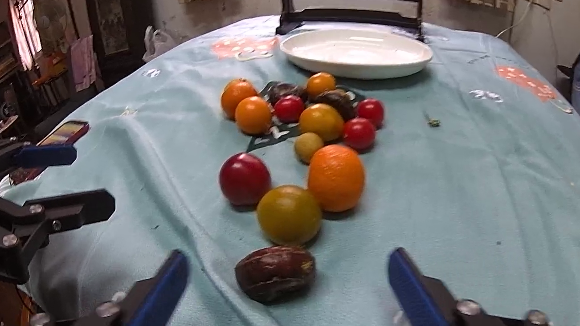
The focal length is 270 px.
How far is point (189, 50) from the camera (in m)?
0.55
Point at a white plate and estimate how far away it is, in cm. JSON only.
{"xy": [355, 55], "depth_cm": 43.2}
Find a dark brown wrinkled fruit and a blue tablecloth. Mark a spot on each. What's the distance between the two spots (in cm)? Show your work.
Dark brown wrinkled fruit: at (275, 273), depth ≈ 12.3 cm
Blue tablecloth: at (492, 198), depth ≈ 17.2 cm
Gap in the image plane ≈ 17.0 cm
Depth gap = 17.2 - 12.3 = 4.9 cm
Total distance = √(gap in the image plane² + depth gap²) = √(17.0² + 4.9²) = 17.7 cm
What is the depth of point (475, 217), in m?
0.16
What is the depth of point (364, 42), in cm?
48.0
